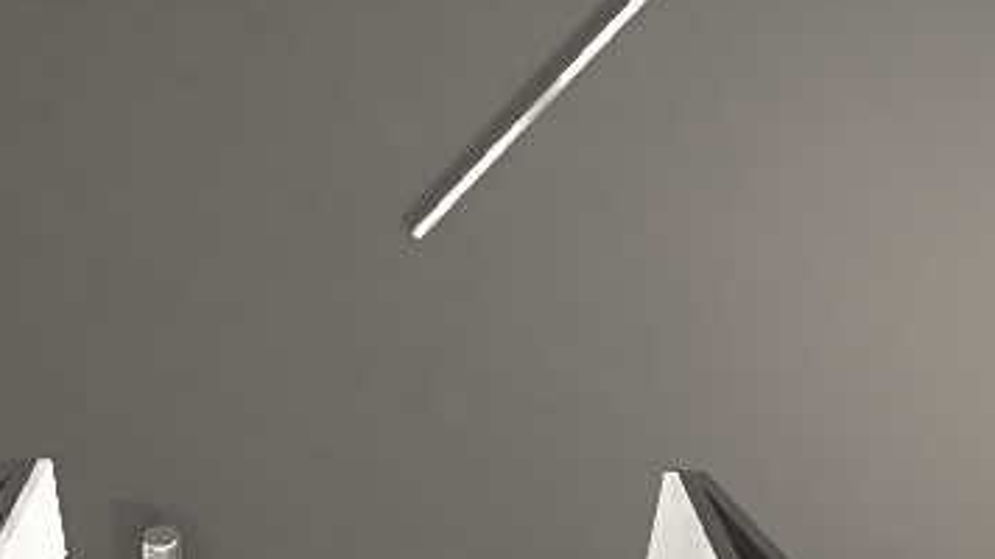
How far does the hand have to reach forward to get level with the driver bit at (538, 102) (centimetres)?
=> 10.2 cm along the approach axis.
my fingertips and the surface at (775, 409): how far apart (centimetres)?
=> 15.2 cm in a straight line.
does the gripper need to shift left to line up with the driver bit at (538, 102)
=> nope
